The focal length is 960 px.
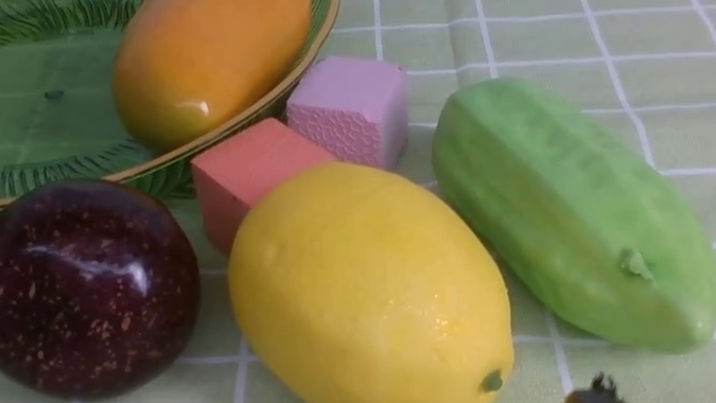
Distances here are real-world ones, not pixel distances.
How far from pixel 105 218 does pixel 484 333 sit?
0.368 ft

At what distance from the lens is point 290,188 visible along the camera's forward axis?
0.282 meters

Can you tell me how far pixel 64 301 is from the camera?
26.7 cm

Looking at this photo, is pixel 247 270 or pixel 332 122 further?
pixel 332 122

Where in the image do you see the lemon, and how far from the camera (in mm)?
(372, 294), 254 mm

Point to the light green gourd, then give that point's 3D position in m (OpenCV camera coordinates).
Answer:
(572,211), at (0.064, 0.003, 0.291)

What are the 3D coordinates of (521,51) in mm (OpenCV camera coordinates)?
(74, -68, 443)

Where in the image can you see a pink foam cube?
(351,109)

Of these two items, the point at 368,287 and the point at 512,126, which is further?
the point at 512,126

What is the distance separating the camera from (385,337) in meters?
0.251

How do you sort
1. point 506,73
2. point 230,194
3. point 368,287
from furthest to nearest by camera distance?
point 506,73 → point 230,194 → point 368,287

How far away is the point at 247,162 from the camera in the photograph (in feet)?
1.070

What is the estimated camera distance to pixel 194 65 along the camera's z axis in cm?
35.2

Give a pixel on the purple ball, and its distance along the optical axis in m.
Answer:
(79,283), 0.267 m

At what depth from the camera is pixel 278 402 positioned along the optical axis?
0.291 m

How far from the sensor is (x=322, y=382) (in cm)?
25.9

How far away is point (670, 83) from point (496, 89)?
0.115m

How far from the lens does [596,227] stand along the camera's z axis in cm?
28.5

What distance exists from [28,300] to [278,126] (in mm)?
111

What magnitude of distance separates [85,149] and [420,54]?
0.157m

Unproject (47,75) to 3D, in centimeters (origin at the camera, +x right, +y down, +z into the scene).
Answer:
(-14.3, -5.8, 44.0)
